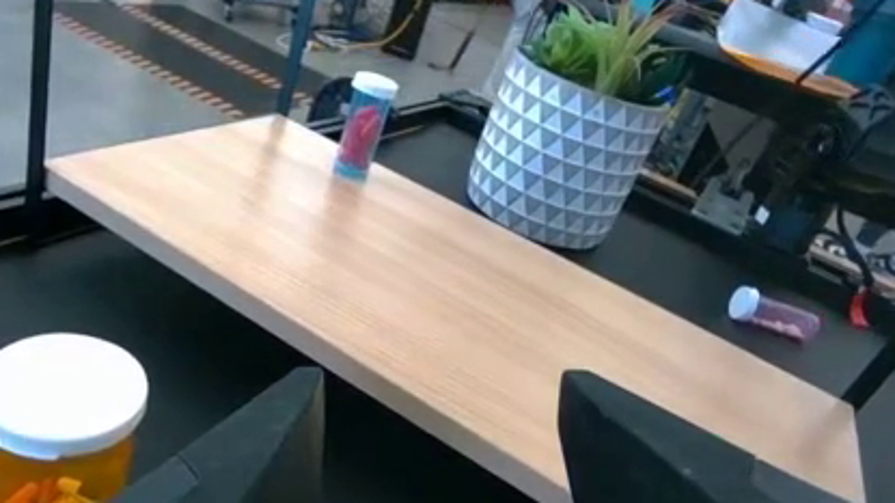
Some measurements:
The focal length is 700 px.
**Question:** What's the planar correction from the current tool axis to the orange bottle at (57, 441)?
**Answer:** Left 9.4 cm, down 4.5 cm.

**Question:** How far ahead, along the approach direction, is the orange bottle at (57, 441) from the gripper fingers?
**Answer:** 5.6 cm.

